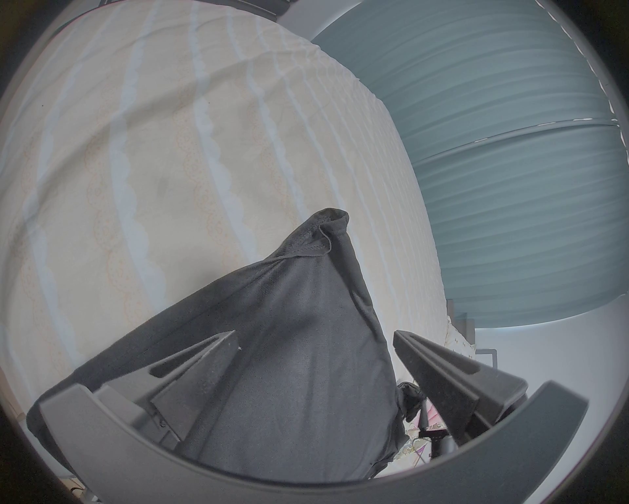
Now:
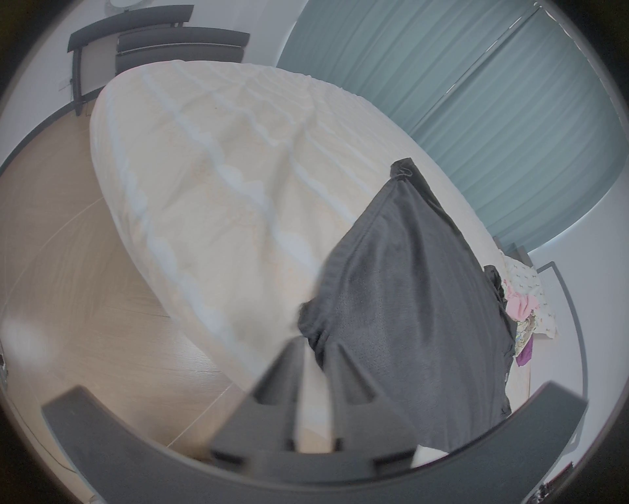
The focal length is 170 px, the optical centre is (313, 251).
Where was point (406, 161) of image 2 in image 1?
[334, 221]
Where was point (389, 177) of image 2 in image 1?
[272, 247]
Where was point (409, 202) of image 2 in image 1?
[263, 324]
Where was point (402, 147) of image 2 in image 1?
[384, 177]
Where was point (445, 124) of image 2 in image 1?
[455, 172]
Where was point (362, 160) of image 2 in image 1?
[216, 202]
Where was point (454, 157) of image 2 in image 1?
[448, 208]
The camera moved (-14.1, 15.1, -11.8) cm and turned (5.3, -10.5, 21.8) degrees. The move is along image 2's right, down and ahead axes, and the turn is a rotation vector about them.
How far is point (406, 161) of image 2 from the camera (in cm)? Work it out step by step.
In image 1: (334, 221)
Lens distortion: too large to triangulate
Depth ~ 28.5 cm
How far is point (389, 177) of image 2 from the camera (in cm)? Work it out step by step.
In image 1: (272, 247)
Lens distortion: too large to triangulate
Depth ~ 27.4 cm
